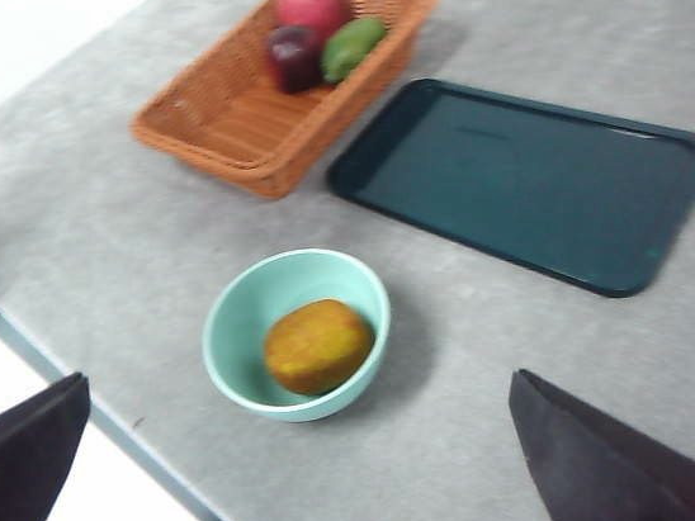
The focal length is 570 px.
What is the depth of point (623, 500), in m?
0.09
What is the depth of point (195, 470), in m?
0.38
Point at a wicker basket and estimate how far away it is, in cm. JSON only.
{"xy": [253, 115], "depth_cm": 59.8}
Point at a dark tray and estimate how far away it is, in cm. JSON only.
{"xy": [518, 178], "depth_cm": 45.6}
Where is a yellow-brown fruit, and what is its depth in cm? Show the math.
Pixel: (317, 346)
Edge pixels: (275, 378), (359, 315)
Apparent span = √((359 - 275)² + (378 - 315)²) = 105 px
Real span ≈ 6.8 cm
Distance from the camera = focal length · real span / apparent span = 570 · 6.8 / 105 = 36.9 cm
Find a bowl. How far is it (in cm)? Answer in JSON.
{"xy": [253, 331], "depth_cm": 40.3}
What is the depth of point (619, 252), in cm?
39.0
